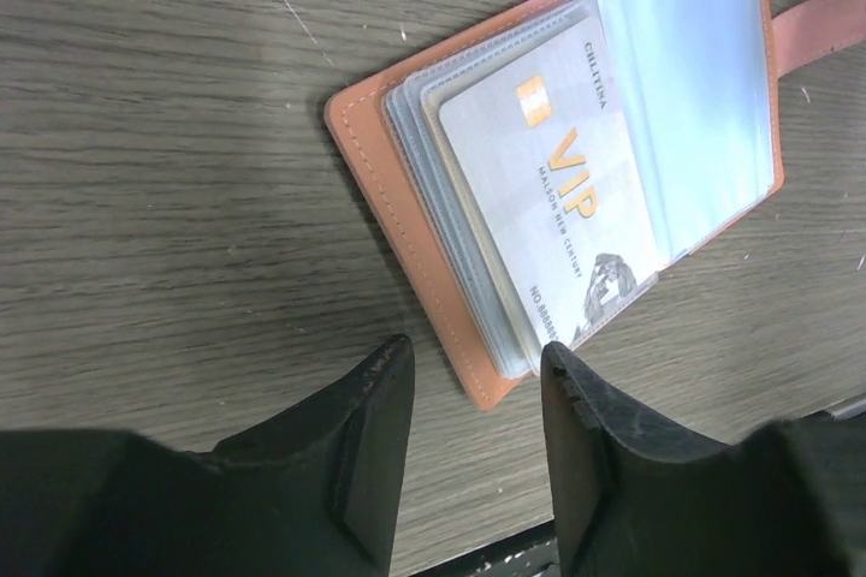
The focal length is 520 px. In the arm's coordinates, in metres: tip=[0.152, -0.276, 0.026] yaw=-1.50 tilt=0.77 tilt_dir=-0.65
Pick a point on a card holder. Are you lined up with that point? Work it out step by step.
Card holder: at (811, 33)
Going straight down, the gripper lands at: (463, 346)
Error right in the image ≈ 0.151 m
Error up in the image ≈ 0.096 m
Image right, in the arm's axes = (cos(yaw), sin(yaw)) = (cos(-1.50), sin(-1.50)) = (0.071, -0.997)
Image up, in the arm's axes = (-sin(yaw), cos(yaw)) = (0.997, 0.071)
Move = error right · image right + error up · image up = 0.151 · (0.071, -0.997) + 0.096 · (0.997, 0.071) = (0.106, -0.144) m
Target = tip + move = (0.152, -0.276) + (0.106, -0.144) = (0.258, -0.420) m
Distance to move = √(0.106² + (-0.144)²) = 0.179 m
Lined up (within 0.02 m)? 0.179 ≥ 0.02, so no
